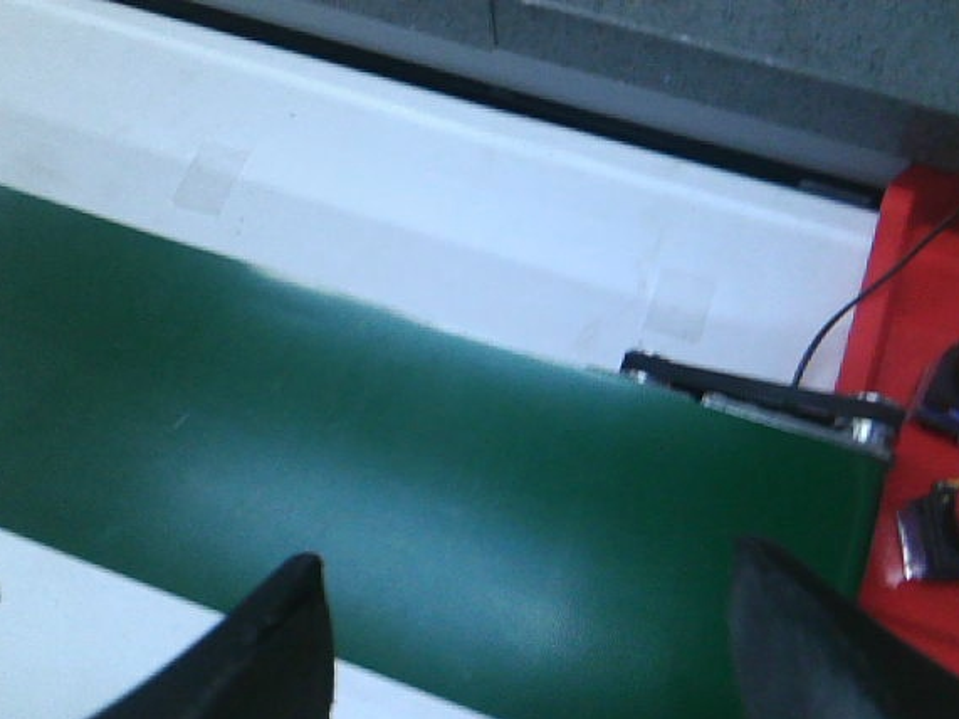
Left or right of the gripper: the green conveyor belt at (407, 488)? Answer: Left
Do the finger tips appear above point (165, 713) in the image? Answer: Yes
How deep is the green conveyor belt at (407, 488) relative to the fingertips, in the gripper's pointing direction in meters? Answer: Approximately 0.203 m
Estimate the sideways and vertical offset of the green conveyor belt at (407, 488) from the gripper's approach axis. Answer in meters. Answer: 0.051 m left, 0.088 m down
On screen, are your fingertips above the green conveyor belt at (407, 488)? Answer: No
